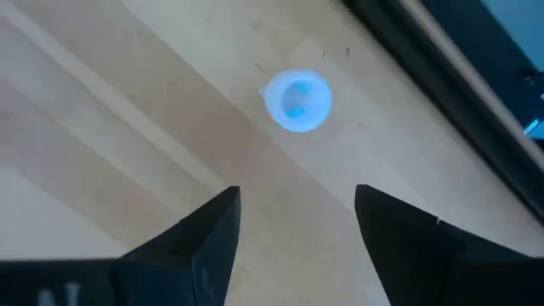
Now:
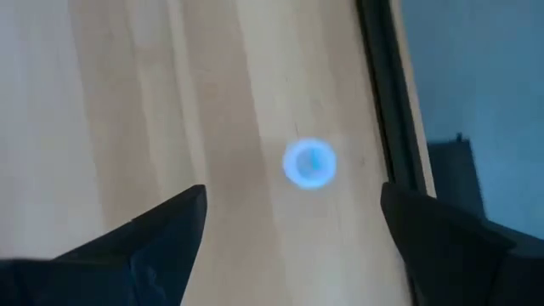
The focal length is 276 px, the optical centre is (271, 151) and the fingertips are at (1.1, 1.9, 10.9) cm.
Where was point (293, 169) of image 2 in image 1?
[281, 115]
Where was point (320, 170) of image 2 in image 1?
[311, 108]
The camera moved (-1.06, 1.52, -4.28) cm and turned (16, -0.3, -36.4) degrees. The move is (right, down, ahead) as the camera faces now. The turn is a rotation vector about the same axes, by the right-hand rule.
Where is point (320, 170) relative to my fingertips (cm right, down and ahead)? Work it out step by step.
Match in image 1: (311, 108)
Lens distortion: small
Corrected for the turn = (311, 108) rotated by (-16, 0.3, 36.4) degrees = (307, 213)
Shift in y = 213 - 170 = 43 px
Pixels from centre = 213 - 151 = 62 px
Depth = (focal length · move down - pixels from centre · move ahead) / shift = (276 · 1.52 - 62 · (-4.28)) / 43 = (419.52 - (-265.36)) / 43 = 684.88 / 43 = 15.9 cm
Right of the camera = (x - centre x) · depth / focal length = (320 - 271) · 15.9 / 276 = 2.8 cm
Down from the camera = (y - centre y) · depth / focal length = (170 - 151) · 15.9 / 276 = 1.1 cm
From the fingertips = (right, down, depth) - fingertips = (2.8, 1.1, 15.9) - (1.1, 1.9, 10.9) = (1.7, -0.8, 5.0) cm
Between the fingers? no
